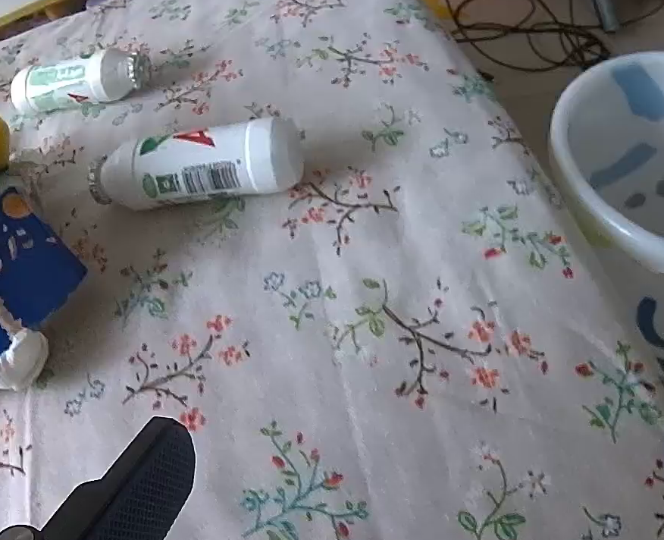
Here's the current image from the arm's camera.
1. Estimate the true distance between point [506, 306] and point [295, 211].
0.118 meters.
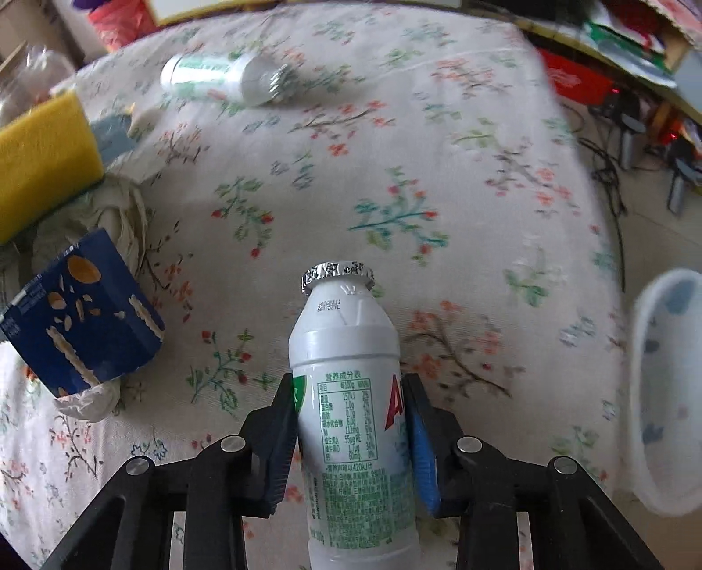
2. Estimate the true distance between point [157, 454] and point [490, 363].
0.172 meters.
